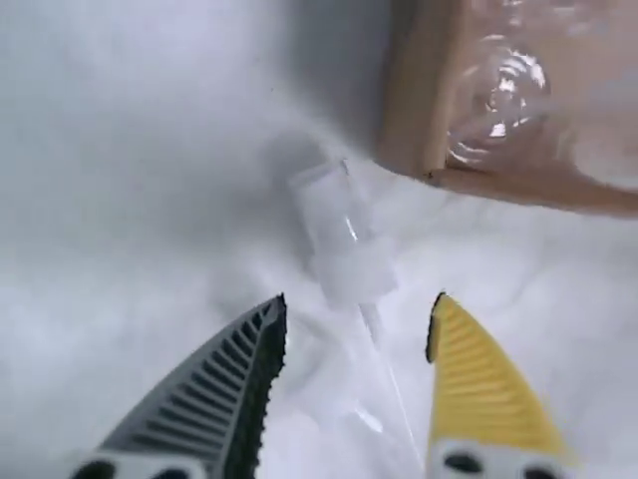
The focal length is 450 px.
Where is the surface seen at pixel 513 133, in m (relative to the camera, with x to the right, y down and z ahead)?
(0.064, -0.036, 0.150)

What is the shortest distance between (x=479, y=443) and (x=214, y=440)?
4.8 centimetres

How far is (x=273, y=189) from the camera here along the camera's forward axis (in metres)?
0.15

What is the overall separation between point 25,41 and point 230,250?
3.58 inches

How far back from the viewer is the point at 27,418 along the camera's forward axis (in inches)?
6.02

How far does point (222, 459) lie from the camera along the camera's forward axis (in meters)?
0.08

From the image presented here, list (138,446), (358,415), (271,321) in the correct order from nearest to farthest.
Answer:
1. (138,446)
2. (271,321)
3. (358,415)

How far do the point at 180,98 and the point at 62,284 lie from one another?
7.2 centimetres

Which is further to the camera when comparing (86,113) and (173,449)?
(86,113)

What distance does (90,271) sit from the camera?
14.9 cm

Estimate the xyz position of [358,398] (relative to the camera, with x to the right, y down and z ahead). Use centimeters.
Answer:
(1.4, 5.7, 16.3)

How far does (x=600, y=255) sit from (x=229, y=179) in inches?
5.21

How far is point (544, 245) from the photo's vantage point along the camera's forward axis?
0.16 m

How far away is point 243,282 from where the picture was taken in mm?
151

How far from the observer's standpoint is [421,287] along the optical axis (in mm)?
158

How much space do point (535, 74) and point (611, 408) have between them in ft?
0.42

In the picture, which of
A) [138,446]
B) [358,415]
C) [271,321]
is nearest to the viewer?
[138,446]

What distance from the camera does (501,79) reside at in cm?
14.7

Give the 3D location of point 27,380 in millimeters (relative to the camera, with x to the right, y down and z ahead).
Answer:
(-99, 47, 151)

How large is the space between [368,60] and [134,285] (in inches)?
4.20

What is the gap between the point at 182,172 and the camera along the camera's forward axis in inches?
5.84

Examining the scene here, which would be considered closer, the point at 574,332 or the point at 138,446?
the point at 138,446
